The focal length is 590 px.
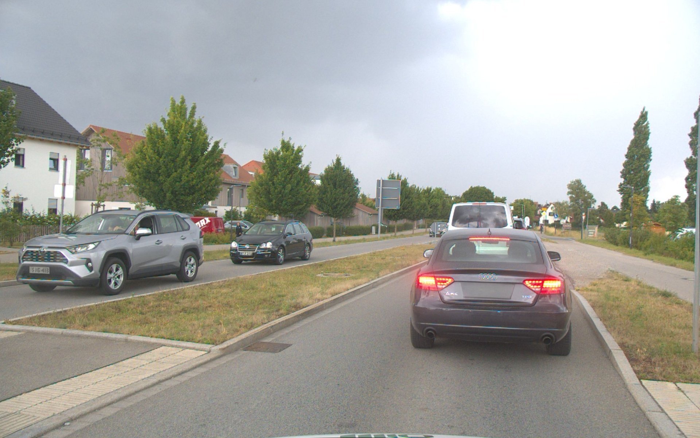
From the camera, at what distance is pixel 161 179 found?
2571 cm

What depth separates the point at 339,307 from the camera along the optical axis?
1039 cm

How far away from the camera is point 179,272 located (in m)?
14.0

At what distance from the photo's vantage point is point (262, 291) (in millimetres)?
11597

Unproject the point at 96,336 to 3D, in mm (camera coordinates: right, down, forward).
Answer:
(-3161, 1405, 7164)

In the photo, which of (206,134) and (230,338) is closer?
(230,338)

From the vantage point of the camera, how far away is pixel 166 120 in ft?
90.0

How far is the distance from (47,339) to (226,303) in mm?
3284

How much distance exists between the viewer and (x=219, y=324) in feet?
26.8

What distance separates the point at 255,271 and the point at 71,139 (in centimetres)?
2827

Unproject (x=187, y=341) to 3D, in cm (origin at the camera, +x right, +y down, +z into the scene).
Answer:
(-199, 142, 698)

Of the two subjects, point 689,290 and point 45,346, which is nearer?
point 45,346

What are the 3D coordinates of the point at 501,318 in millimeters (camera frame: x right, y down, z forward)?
(1481, 994, 5975)

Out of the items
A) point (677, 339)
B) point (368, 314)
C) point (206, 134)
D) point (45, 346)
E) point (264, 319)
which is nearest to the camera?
point (45, 346)

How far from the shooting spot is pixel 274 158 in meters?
38.6

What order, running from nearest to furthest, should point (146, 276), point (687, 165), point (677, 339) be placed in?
1. point (677, 339)
2. point (146, 276)
3. point (687, 165)

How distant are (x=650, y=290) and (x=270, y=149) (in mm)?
29655

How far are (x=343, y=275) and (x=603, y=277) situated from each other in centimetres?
761

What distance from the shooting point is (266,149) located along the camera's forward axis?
39303 mm

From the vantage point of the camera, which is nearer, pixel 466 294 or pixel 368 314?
pixel 466 294

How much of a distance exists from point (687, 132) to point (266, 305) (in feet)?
249

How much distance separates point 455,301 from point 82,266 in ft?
25.6

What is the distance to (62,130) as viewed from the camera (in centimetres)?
4034
